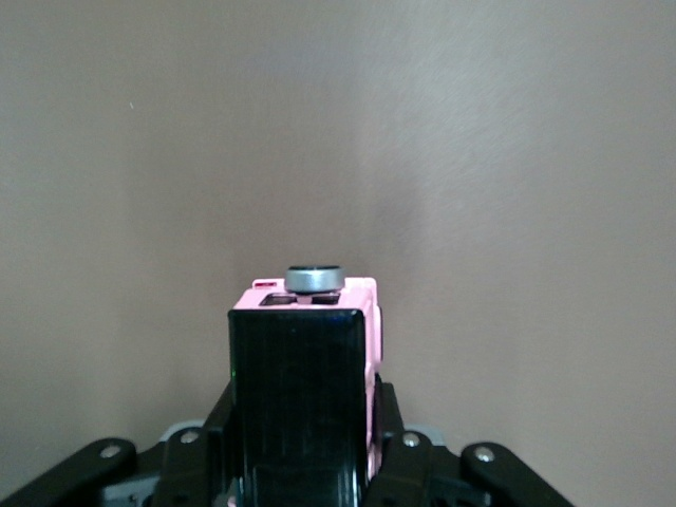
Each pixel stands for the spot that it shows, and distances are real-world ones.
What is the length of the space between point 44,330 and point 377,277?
15.7cm

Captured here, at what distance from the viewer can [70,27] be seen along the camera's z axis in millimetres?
185

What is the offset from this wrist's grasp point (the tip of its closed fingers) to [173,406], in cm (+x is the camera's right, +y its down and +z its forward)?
(-6.6, 1.0, 2.4)

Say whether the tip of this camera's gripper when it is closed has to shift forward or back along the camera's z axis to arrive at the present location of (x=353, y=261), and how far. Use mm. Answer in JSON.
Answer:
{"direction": "forward", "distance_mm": 19}

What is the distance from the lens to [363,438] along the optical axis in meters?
0.130

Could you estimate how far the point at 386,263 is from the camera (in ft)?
0.598

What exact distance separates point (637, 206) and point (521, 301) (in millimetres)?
65

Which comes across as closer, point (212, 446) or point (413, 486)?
point (413, 486)

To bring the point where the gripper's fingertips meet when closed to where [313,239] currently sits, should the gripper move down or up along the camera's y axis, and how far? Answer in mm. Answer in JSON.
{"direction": "up", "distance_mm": 67}

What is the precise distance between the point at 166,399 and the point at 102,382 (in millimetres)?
31

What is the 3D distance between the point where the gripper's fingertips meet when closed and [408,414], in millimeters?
48

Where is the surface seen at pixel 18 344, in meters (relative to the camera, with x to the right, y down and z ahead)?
(-0.151, 0.042, 0.190)

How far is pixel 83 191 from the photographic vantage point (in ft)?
0.613

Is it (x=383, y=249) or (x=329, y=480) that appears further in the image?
(x=383, y=249)

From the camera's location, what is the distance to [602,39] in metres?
0.176

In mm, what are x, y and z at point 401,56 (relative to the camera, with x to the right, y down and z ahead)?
(27, -88, 179)

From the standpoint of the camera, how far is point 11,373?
0.191 meters

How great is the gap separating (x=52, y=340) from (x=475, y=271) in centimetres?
19.8

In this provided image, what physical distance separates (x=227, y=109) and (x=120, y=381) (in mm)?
135

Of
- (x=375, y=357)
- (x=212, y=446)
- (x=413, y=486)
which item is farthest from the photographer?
(x=375, y=357)

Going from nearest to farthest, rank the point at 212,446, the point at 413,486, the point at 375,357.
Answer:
1. the point at 413,486
2. the point at 212,446
3. the point at 375,357

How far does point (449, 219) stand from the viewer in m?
0.180

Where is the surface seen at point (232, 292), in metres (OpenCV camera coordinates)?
(-0.049, 0.017, 0.185)

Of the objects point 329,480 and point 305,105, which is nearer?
point 329,480

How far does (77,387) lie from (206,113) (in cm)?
14.0

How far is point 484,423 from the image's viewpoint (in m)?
0.182

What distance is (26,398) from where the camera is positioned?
0.625ft
